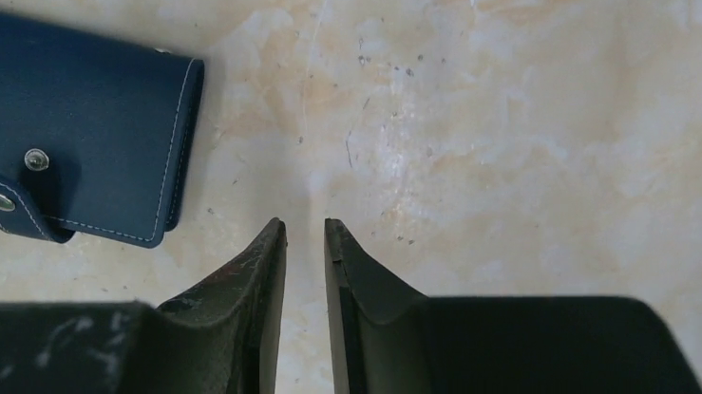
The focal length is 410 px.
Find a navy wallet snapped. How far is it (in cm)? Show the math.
Pixel: (55, 106)
Edges: (15, 234), (66, 27)
Apparent size = √((66 - 15)² + (234 - 27)²) = 213 px
True size ≈ 8.2 cm
Depth = focal length · true size / apparent size = 410 · 8.2 / 213 = 15.8 cm
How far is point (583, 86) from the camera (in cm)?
18.0
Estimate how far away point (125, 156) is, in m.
0.16
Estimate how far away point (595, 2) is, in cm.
17.4
